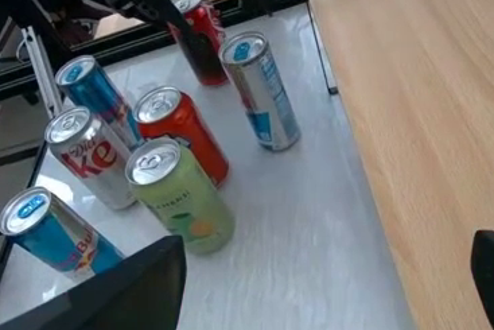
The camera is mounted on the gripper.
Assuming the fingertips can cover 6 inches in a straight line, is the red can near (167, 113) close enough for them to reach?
No.
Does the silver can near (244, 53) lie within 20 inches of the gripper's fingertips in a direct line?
Yes.
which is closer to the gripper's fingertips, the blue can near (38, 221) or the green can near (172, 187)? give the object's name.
green can
